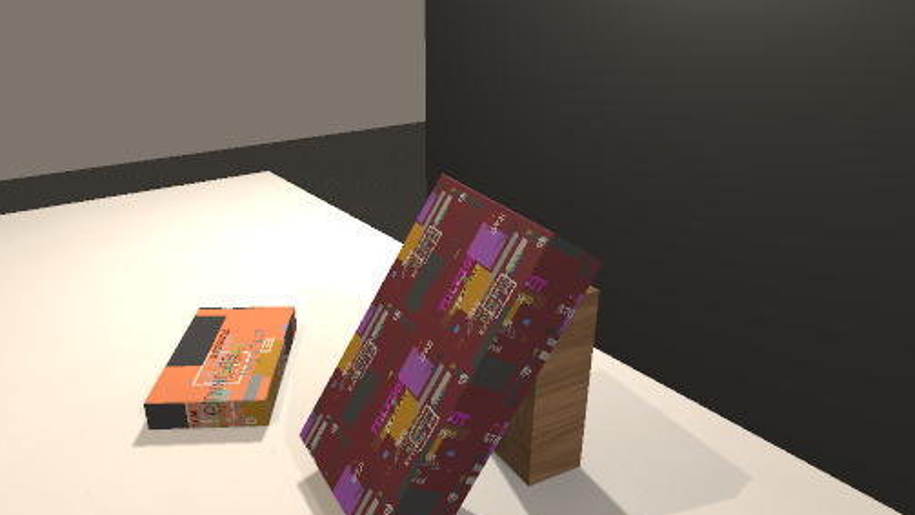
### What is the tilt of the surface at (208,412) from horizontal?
89°

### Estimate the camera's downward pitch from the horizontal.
23°

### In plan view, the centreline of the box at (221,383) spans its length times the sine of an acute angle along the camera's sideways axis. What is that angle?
4°

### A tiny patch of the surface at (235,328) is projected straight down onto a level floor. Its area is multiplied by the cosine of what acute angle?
0°

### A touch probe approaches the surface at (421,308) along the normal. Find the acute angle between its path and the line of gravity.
57°

